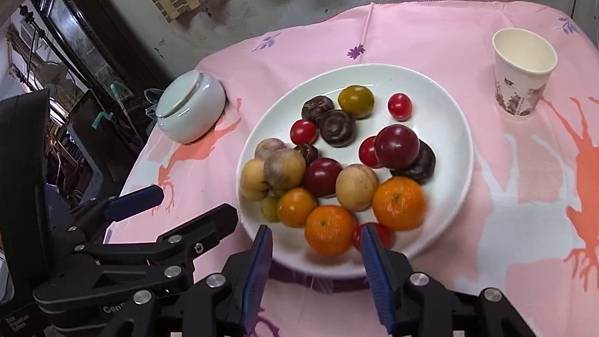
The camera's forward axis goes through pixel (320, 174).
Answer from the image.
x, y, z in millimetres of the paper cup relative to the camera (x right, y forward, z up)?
217, 185, 109
